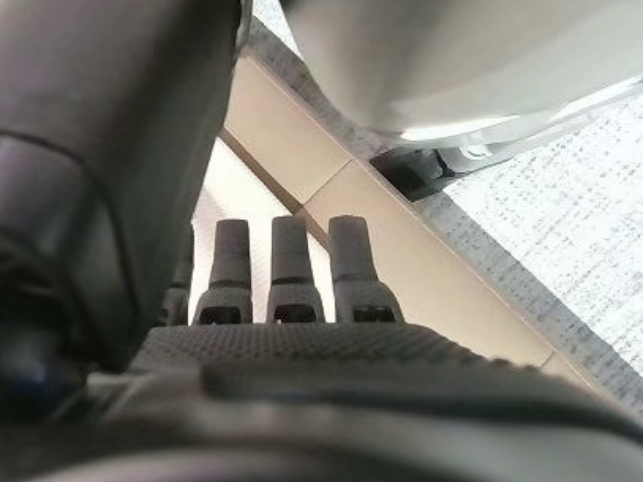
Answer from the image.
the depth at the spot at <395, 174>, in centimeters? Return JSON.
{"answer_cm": 64.9}
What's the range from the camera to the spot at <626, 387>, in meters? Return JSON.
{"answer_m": 0.665}
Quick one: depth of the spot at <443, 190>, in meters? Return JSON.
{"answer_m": 0.648}
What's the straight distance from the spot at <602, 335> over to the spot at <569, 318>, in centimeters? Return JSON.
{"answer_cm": 3.9}
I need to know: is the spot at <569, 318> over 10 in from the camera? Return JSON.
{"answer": true}
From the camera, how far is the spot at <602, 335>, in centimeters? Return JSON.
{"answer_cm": 65.7}
